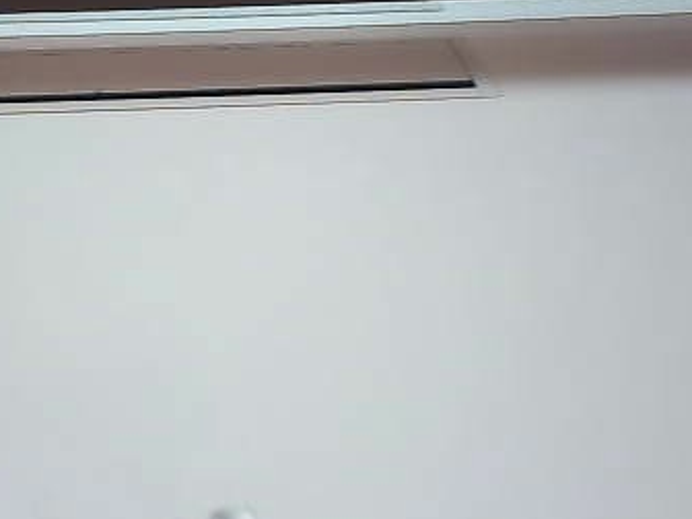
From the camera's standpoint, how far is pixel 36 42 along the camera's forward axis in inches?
26.90

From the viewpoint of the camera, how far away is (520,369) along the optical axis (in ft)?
1.22

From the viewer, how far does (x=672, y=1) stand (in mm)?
732

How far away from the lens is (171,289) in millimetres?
411

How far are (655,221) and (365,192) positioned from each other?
14.3 cm

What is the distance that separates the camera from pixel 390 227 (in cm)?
45.9

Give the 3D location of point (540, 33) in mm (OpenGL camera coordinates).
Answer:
(145, 168, -698)

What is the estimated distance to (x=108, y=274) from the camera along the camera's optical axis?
0.42m

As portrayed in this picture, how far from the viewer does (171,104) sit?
0.58 m

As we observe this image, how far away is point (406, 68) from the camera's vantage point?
639 millimetres

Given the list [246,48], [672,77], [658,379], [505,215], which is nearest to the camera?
[658,379]

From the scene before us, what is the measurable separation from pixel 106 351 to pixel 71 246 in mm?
86

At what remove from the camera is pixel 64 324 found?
389mm

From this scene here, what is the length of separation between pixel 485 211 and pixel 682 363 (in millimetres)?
131

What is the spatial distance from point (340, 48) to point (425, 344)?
1.148 ft

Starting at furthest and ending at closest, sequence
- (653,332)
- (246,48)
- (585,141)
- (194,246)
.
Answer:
(246,48)
(585,141)
(194,246)
(653,332)

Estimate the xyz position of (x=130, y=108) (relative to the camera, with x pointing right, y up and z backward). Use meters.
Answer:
(-0.136, 0.095, -0.579)

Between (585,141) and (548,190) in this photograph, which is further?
(585,141)

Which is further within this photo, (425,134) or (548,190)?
(425,134)

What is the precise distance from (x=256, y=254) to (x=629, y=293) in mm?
166

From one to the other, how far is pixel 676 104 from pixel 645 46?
10.4 centimetres

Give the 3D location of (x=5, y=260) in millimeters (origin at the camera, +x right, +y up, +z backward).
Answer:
(-159, -1, -430)

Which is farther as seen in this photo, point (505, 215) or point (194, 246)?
point (505, 215)
